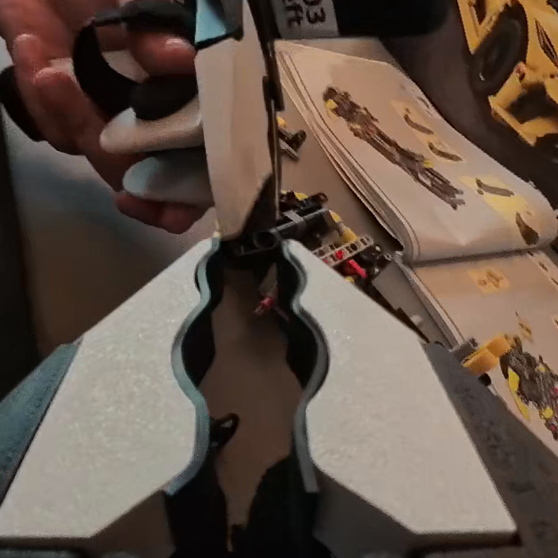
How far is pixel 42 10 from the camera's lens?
0.732 feet

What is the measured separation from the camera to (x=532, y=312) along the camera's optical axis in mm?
396

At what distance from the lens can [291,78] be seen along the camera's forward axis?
453mm

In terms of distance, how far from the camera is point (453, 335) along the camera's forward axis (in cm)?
33.0

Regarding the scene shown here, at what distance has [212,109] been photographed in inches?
5.95

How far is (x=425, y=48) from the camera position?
0.57 metres

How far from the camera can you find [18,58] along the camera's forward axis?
0.21 meters

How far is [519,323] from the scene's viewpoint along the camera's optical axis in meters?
0.38

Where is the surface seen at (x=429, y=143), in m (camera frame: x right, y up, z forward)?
(0.142, 0.128, 0.491)

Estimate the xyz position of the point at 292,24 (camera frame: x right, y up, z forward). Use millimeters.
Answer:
(6, 123, 252)

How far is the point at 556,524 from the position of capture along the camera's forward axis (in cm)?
6.5
